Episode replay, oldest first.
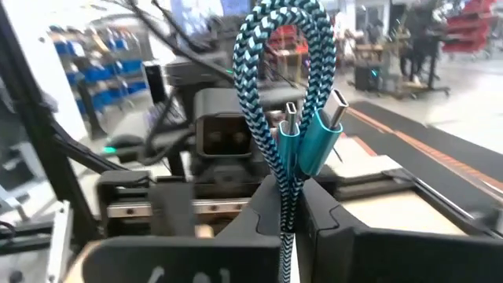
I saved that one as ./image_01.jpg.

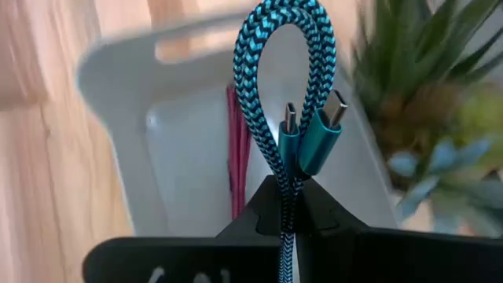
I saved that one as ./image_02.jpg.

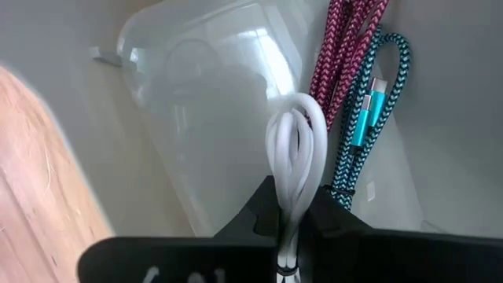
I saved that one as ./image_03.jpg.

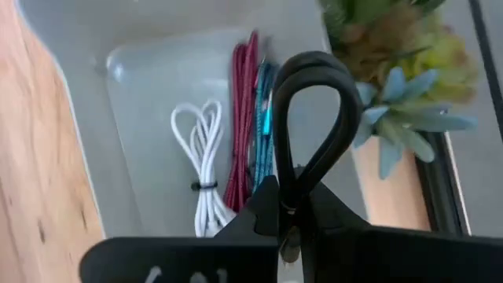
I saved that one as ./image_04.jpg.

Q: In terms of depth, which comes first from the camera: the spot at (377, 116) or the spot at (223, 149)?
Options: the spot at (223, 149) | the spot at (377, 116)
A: the spot at (377, 116)
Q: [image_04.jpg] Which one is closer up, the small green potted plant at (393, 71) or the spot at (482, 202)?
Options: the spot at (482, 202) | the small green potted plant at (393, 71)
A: the small green potted plant at (393, 71)
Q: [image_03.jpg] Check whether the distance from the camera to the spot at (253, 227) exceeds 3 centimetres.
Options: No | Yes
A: Yes
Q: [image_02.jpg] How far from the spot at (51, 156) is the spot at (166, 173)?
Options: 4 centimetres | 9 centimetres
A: 9 centimetres
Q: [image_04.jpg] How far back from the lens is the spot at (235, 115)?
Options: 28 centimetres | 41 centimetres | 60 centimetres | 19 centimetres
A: 19 centimetres
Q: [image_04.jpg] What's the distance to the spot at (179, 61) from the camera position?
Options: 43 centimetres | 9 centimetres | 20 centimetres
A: 20 centimetres
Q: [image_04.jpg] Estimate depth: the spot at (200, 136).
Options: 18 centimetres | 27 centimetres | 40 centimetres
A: 18 centimetres
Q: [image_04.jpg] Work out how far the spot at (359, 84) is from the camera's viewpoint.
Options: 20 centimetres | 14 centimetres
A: 14 centimetres
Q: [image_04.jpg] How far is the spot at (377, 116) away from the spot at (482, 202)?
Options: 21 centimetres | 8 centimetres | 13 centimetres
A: 21 centimetres
